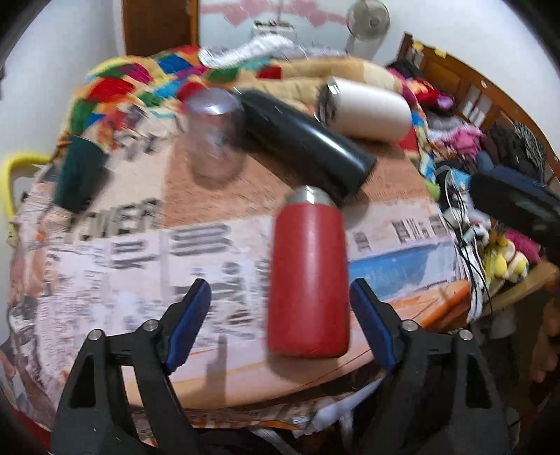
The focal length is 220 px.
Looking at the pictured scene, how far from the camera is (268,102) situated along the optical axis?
0.748 feet

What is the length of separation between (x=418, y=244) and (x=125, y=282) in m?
0.32

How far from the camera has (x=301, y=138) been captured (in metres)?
0.21

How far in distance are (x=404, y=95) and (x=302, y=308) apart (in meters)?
0.80

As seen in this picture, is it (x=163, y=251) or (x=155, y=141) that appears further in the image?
(x=155, y=141)

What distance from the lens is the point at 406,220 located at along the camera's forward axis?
0.24m

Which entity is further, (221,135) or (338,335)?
(221,135)

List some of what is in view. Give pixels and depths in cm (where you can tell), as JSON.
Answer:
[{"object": "clear glass", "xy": [214, 137]}, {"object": "black flask", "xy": [308, 140], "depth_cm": 20.5}, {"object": "bench", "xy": [217, 196], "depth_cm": 22.4}, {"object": "red cup", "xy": [310, 277], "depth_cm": 13.0}]

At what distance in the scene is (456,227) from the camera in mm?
451

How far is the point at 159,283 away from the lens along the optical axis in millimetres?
170

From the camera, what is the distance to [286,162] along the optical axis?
0.793 feet

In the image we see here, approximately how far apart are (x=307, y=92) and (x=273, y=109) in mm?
403

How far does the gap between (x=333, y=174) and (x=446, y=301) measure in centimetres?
20.0

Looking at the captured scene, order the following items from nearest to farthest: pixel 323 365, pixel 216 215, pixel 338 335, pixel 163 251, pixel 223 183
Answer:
pixel 338 335
pixel 323 365
pixel 163 251
pixel 216 215
pixel 223 183

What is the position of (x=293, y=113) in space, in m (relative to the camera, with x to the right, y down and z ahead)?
(0.015, -0.127, 0.219)

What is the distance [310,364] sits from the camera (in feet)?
0.50

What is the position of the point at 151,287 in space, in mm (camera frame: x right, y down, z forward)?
(-120, 57, 167)

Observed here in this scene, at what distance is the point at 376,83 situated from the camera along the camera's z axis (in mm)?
526
